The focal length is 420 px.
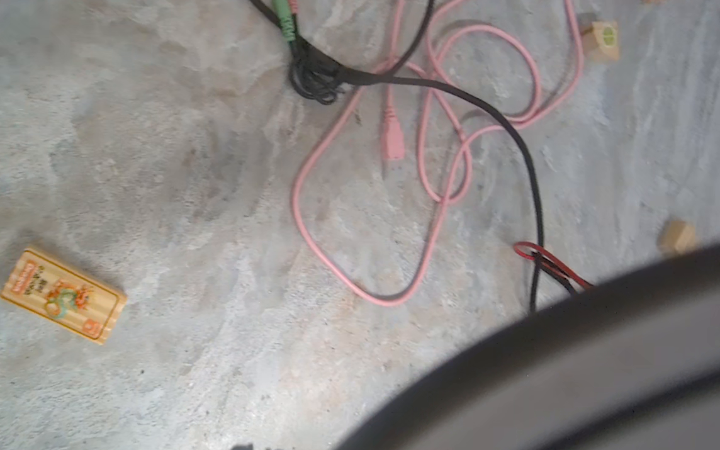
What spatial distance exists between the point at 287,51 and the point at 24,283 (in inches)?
8.18

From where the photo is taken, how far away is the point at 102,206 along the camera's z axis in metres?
0.22

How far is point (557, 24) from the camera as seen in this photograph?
0.42 metres

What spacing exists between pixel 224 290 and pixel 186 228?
0.04m

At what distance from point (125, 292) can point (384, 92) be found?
223mm

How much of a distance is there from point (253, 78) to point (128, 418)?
0.706ft

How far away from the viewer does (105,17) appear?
215 millimetres

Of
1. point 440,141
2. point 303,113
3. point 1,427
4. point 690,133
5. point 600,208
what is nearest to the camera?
point 1,427

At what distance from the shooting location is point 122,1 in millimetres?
220

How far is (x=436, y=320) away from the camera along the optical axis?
1.187ft

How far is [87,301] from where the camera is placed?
0.670 feet

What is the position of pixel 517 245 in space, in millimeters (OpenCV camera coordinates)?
(125, 16, 405)

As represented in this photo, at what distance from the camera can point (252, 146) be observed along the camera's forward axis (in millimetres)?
269

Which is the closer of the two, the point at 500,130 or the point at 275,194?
the point at 275,194

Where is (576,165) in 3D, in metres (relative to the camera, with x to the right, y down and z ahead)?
(0.184, -0.050, 0.442)

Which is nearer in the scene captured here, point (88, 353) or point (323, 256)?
point (88, 353)

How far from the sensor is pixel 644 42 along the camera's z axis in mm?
486

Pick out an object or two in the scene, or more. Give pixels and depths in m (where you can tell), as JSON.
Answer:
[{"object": "orange printed tile", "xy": [61, 296], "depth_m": 0.196}, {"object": "slack pink cable", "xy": [383, 302]}]
